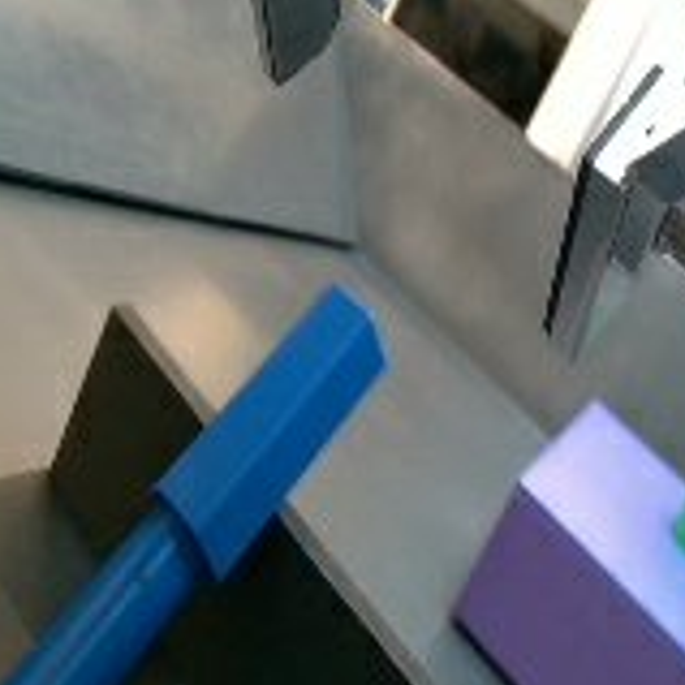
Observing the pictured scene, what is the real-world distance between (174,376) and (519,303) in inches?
16.76

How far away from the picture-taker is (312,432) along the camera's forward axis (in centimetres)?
15.0

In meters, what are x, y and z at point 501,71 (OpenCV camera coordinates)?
(0.609, -0.778, 2.498)

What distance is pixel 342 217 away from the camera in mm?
591

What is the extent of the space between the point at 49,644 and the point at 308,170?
0.447 m

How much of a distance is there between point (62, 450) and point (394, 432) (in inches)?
8.23

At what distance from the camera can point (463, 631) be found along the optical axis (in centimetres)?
27.0

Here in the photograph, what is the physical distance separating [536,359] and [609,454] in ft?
0.600

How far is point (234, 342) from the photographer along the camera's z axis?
0.339 metres

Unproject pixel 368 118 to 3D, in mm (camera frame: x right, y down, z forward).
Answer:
(25, -157, 623)

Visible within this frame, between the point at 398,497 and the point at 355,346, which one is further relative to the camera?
the point at 398,497

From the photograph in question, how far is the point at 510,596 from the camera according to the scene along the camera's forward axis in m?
0.255

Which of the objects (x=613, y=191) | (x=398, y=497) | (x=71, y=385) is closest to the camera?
(x=613, y=191)

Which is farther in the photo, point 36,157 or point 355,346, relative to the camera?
point 36,157

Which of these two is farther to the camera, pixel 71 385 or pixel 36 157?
pixel 36 157

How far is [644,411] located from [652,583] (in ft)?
0.935

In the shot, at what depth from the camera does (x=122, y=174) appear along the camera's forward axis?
0.371 metres

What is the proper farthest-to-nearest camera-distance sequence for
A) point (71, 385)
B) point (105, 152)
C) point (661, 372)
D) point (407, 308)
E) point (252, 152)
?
1. point (407, 308)
2. point (661, 372)
3. point (252, 152)
4. point (105, 152)
5. point (71, 385)

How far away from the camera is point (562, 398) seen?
0.536 meters

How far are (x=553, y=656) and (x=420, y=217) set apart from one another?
385 mm

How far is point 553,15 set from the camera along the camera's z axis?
2424mm

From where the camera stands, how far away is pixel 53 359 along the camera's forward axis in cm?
24.3

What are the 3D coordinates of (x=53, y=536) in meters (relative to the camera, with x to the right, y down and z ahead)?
(-0.073, 0.037, 0.178)
